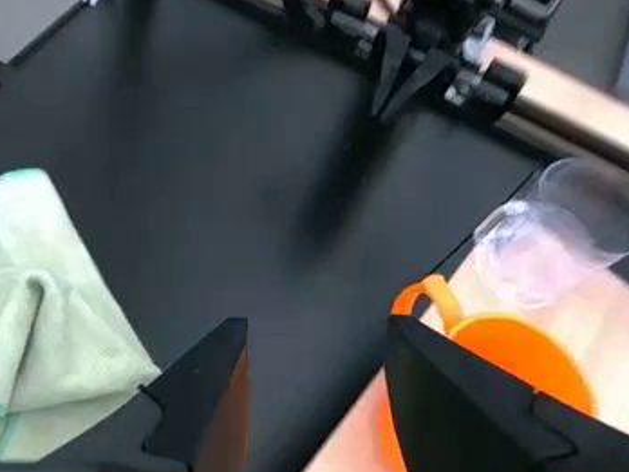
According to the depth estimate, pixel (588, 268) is 40.4 cm from the camera.
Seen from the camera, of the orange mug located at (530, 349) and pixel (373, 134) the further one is pixel (373, 134).
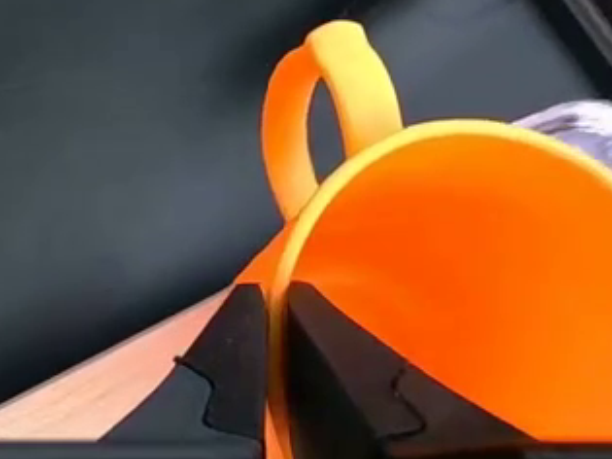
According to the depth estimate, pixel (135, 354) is 18.1 cm from the camera.
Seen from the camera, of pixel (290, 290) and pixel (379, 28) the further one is pixel (379, 28).
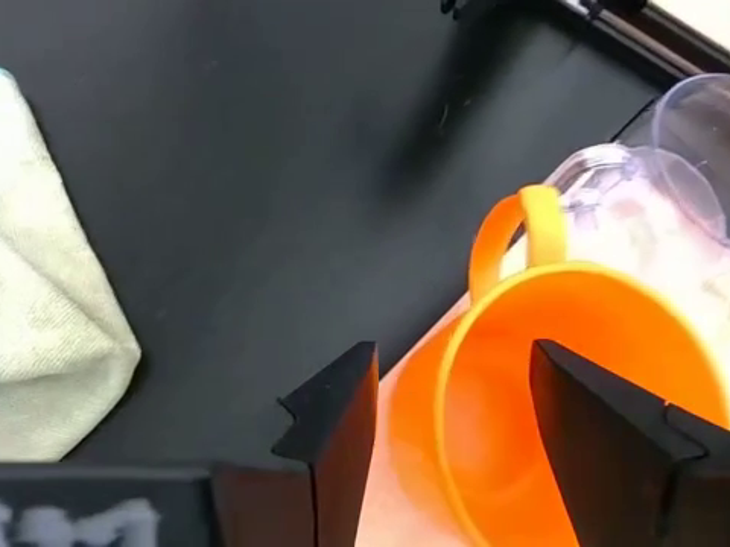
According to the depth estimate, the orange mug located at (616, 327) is 15.0 cm from the camera.
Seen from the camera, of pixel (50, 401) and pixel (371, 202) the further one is pixel (371, 202).
